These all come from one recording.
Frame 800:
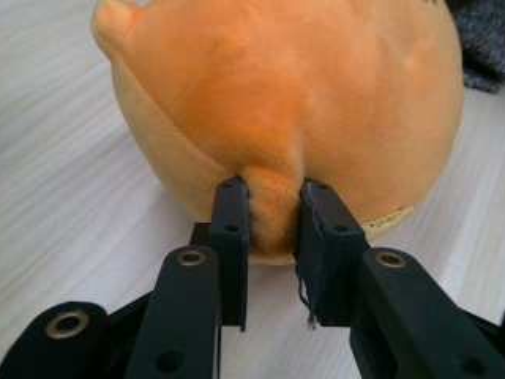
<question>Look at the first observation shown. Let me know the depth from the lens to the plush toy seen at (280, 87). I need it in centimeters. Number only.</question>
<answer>10</answer>
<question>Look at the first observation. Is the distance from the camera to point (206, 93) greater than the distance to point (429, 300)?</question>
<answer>Yep.</answer>
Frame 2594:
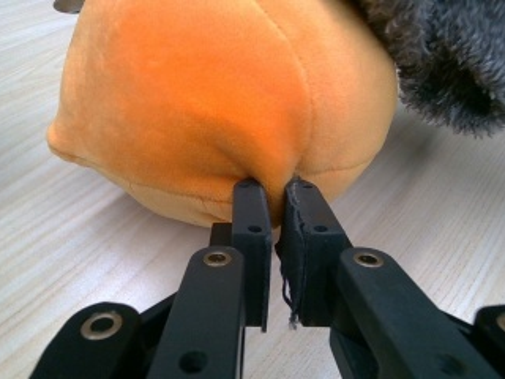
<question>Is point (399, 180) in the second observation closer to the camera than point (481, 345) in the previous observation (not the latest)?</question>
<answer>Nope.</answer>
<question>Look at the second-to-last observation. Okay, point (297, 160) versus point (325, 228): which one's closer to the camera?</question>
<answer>point (325, 228)</answer>
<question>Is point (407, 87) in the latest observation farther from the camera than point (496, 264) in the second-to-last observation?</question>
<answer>Nope.</answer>
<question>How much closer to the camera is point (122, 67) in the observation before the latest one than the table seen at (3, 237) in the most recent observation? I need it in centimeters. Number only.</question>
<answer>5</answer>
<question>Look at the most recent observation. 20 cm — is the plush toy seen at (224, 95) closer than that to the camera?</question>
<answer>Yep.</answer>
